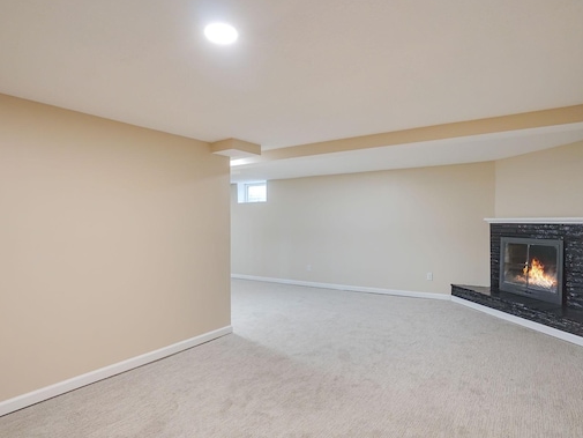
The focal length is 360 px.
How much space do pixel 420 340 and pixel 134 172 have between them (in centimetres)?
353

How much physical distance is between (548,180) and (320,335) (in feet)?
12.0

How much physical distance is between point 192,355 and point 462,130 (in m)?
3.49

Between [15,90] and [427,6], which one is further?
[15,90]

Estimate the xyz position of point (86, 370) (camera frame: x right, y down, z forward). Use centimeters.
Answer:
(-175, 129, 304)

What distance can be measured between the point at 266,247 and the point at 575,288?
18.1 ft

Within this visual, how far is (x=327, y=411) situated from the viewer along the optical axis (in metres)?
2.52

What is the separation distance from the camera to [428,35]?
1.77 m

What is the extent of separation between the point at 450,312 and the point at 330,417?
11.0 ft

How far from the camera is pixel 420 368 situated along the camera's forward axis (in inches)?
128

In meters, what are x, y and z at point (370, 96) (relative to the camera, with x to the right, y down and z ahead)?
(0.59, -0.92, 2.66)

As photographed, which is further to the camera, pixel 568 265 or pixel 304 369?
pixel 568 265

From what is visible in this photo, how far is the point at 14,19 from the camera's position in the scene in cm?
164

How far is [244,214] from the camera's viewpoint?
8390mm

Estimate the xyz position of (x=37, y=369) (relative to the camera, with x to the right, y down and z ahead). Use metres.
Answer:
(-1.96, 1.16, 2.76)

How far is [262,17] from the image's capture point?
162 centimetres

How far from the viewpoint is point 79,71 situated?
86.8 inches

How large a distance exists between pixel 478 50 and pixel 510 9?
38cm

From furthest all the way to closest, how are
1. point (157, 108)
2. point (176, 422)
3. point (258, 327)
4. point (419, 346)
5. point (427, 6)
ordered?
1. point (258, 327)
2. point (419, 346)
3. point (157, 108)
4. point (176, 422)
5. point (427, 6)

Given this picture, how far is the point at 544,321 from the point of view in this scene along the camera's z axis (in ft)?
13.6

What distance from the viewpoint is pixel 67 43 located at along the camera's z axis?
1861 mm

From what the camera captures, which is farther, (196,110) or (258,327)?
(258,327)

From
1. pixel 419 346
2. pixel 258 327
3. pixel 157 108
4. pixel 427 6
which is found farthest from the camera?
pixel 258 327
